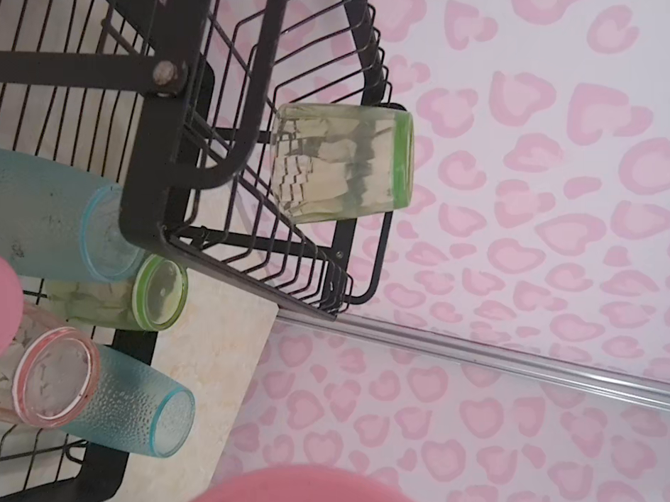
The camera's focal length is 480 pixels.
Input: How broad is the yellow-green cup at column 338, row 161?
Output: 0.097 m
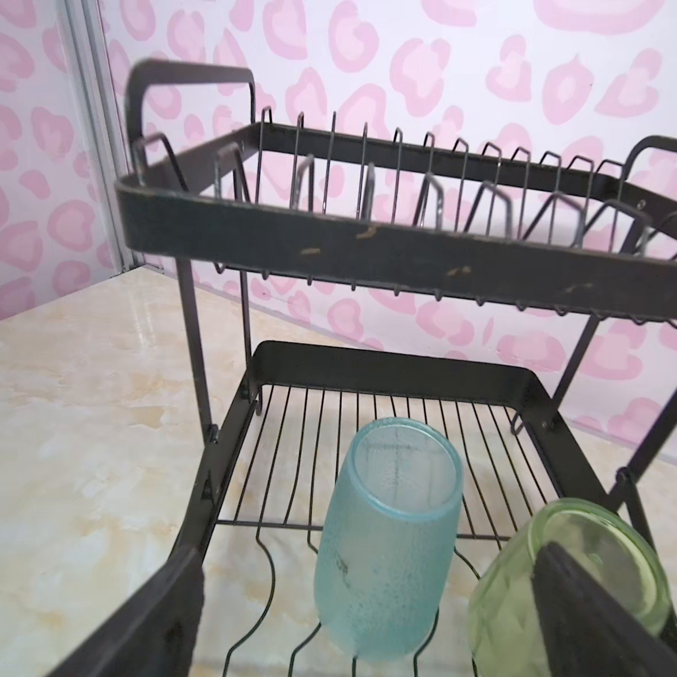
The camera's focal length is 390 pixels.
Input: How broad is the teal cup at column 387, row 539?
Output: 0.067 m
